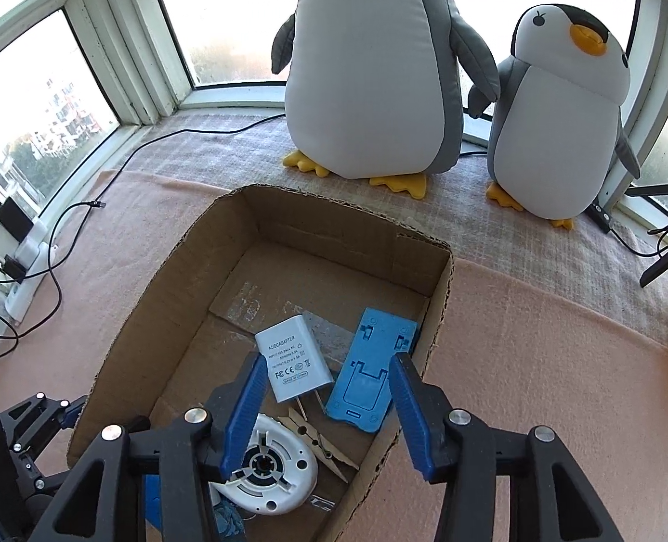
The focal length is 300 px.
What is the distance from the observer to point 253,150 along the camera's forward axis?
0.337 meters

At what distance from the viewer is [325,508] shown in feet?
0.469

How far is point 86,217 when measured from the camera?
32.1 centimetres

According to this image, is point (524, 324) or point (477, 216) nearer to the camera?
point (524, 324)

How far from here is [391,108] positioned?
0.696 ft

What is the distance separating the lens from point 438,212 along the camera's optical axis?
0.259m

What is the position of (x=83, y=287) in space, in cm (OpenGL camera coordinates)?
(-29.3, -1.6, -25.7)

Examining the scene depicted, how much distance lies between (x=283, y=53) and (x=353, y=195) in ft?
0.549

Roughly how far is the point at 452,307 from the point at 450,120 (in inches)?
6.17

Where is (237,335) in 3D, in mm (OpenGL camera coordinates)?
(-71, -48, -210)

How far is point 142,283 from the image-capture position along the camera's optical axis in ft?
0.820

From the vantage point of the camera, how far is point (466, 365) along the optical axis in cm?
18.7

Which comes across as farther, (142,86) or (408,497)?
(142,86)

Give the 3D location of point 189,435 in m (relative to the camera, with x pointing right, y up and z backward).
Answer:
(-0.038, -0.043, -0.063)

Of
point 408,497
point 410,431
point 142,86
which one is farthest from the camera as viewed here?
point 142,86

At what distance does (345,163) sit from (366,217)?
0.359 ft

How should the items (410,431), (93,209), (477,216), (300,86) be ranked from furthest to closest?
(93,209)
(477,216)
(300,86)
(410,431)

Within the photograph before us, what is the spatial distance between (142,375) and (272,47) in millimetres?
324

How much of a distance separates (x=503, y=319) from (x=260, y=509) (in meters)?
0.206

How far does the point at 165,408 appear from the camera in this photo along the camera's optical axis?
7.22 inches

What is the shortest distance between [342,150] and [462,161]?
143mm

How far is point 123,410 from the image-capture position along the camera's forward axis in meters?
0.158
